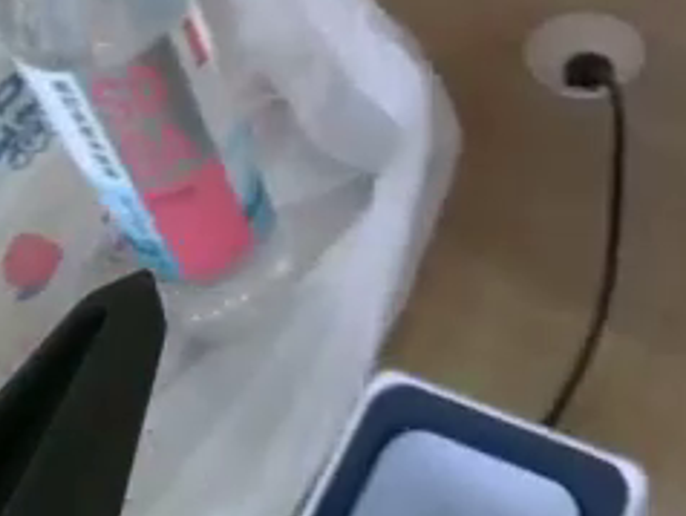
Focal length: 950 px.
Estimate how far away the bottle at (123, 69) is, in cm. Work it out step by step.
Actual size ≈ 5.6 cm
Edges: (44, 109), (209, 27)
Size in pixels = √((209 − 44)² + (109 − 27)²) = 184 px
Distance from the camera = focal length × actual size / size in pixels = 950 × 5.6 / 184 = 28.9 cm
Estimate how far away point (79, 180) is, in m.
0.41
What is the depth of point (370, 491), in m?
0.29
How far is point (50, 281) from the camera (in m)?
0.41
